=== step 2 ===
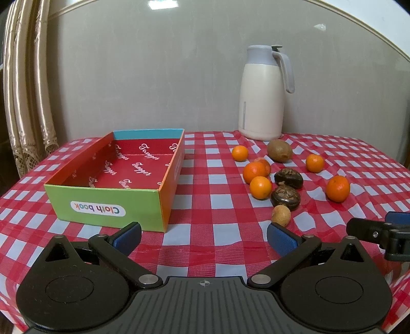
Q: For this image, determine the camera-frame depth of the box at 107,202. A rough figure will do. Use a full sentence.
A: Seen from the camera, the box at 107,202 lies at a depth of 182 mm.
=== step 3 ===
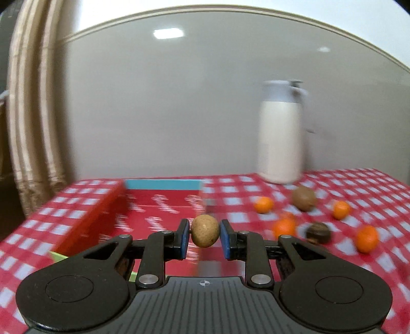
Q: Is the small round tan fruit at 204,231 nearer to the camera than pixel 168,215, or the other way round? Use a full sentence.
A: Weighing pixel 168,215 against the small round tan fruit at 204,231 for camera distance, the nearer is the small round tan fruit at 204,231.
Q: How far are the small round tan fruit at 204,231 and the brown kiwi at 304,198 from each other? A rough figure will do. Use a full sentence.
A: The segment joining the small round tan fruit at 204,231 and the brown kiwi at 304,198 has a length of 267 mm.
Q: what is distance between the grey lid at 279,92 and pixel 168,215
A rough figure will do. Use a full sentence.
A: The distance separating the grey lid at 279,92 and pixel 168,215 is roughly 366 mm.
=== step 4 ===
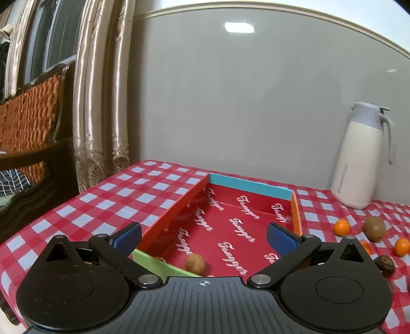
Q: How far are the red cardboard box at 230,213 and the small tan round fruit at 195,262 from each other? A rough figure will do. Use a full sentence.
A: The actual distance between the red cardboard box at 230,213 and the small tan round fruit at 195,262 is close to 156 mm.
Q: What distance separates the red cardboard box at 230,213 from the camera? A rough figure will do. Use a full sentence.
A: The red cardboard box at 230,213 is at a depth of 336 mm.
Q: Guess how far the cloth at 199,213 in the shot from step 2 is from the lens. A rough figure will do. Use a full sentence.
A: The cloth at 199,213 in the shot from step 2 sits 237 mm from the camera.
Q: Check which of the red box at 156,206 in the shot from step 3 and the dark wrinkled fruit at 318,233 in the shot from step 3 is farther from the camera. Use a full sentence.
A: Between the red box at 156,206 in the shot from step 3 and the dark wrinkled fruit at 318,233 in the shot from step 3, the more distant from the lens is the red box.
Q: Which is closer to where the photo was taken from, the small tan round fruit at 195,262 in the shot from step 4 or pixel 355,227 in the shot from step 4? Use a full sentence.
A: The small tan round fruit at 195,262 in the shot from step 4 and pixel 355,227 in the shot from step 4 differ in depth, and the closer of them is the small tan round fruit at 195,262 in the shot from step 4.
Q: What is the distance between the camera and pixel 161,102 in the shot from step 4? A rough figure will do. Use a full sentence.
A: The scene depth at pixel 161,102 in the shot from step 4 is 573 mm.
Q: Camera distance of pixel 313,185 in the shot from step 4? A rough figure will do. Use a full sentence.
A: The image puts pixel 313,185 in the shot from step 4 at a depth of 509 mm.
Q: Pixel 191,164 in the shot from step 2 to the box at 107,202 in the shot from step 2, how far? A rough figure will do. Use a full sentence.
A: A string stretched from pixel 191,164 in the shot from step 2 to the box at 107,202 in the shot from step 2 would measure 202 mm.
